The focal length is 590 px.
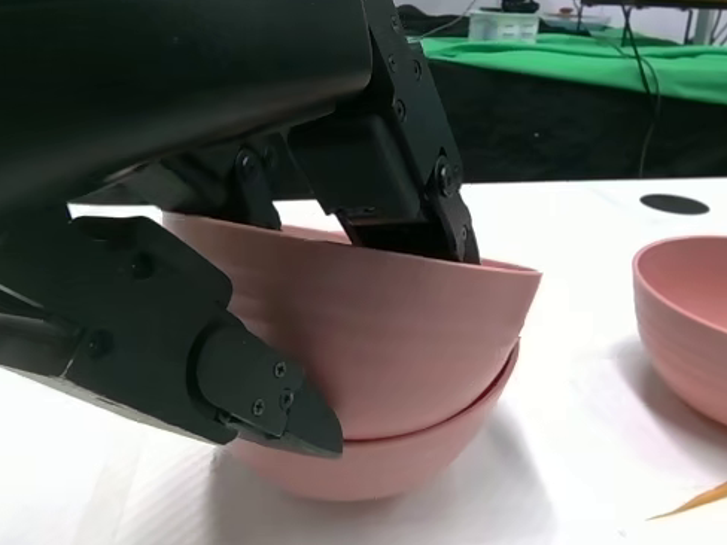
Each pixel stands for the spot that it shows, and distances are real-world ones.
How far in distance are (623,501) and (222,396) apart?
17.3 centimetres

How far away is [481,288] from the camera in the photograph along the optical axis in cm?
14.0

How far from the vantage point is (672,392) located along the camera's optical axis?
274mm

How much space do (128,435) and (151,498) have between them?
0.04 metres

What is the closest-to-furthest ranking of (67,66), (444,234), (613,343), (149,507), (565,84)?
(67,66), (444,234), (149,507), (613,343), (565,84)

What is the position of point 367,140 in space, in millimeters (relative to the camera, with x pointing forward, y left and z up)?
(112, -1, 25)

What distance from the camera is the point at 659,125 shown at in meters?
0.87

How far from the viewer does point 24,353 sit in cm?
8.6

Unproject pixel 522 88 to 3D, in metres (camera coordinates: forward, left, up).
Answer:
(0.835, -0.230, 0.267)

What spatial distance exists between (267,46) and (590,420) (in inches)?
9.20

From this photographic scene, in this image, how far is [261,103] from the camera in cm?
7.5

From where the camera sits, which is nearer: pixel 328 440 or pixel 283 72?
pixel 283 72

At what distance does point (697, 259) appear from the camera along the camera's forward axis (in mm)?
294

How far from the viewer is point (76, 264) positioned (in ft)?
0.27

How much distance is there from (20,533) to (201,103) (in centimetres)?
19.9

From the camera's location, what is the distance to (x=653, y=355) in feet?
0.82

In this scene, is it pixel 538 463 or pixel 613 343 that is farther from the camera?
pixel 613 343

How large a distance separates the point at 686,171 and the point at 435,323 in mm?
925

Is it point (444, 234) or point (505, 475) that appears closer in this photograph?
point (444, 234)

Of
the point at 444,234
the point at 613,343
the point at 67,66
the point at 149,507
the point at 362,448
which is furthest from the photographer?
the point at 613,343

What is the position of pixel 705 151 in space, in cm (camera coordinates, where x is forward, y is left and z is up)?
(89.2, -53.5, 19.0)

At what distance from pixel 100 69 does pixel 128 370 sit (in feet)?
0.16

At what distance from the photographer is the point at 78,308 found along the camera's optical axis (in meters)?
0.08
